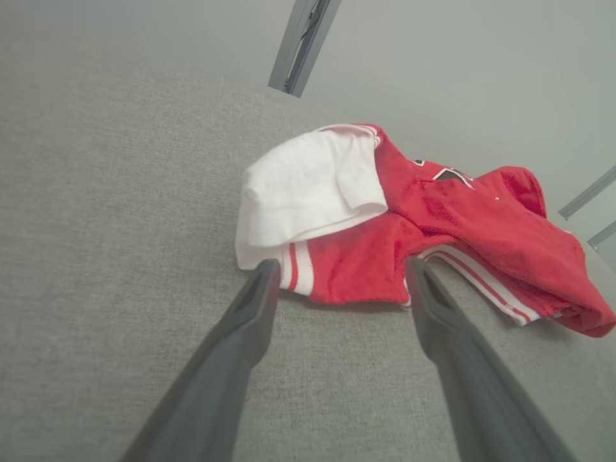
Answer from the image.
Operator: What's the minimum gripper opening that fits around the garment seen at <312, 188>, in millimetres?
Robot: 54 millimetres
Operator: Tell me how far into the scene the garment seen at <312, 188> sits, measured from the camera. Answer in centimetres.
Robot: 17.3 centimetres
